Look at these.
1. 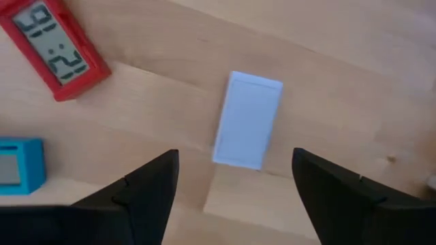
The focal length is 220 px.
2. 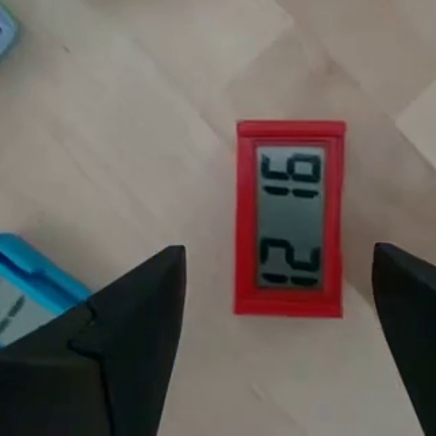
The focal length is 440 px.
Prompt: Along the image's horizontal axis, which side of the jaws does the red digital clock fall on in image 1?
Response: Left

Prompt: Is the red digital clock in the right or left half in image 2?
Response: Right

